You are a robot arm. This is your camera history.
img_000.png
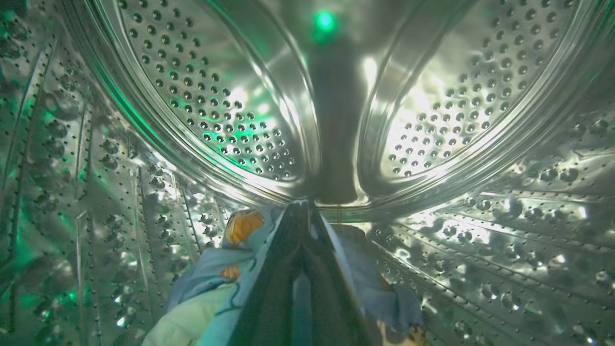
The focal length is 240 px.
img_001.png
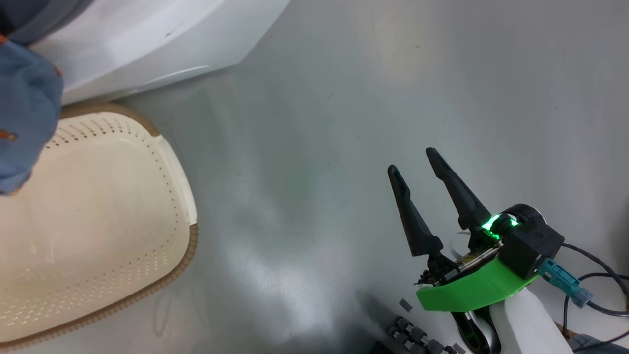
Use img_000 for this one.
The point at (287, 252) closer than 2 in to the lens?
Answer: no
